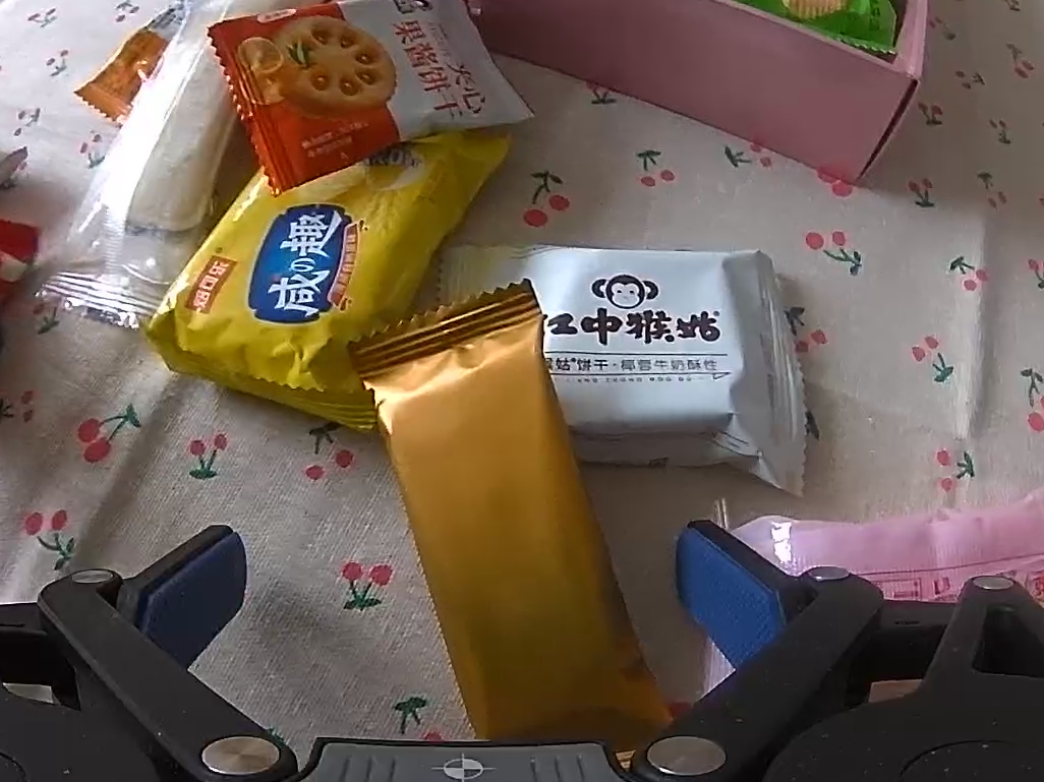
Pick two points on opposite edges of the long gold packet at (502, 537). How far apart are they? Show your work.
Actual size ≈ 3.4 cm
Opposite edges: (421, 564), (590, 509)
Size in pixels = √((590 − 421)² + (564 − 509)²) = 178 px
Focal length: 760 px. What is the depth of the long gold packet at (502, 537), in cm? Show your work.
Distance from the camera = focal length × actual size / size in pixels = 760 × 3.4 / 178 = 14.5 cm
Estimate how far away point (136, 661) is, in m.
0.070
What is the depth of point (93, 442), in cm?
17.0
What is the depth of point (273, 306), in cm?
16.2
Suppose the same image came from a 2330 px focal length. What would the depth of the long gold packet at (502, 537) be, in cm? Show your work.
Distance from the camera = focal length × actual size / size in pixels = 2330 × 3.4 / 178 = 44.5 cm
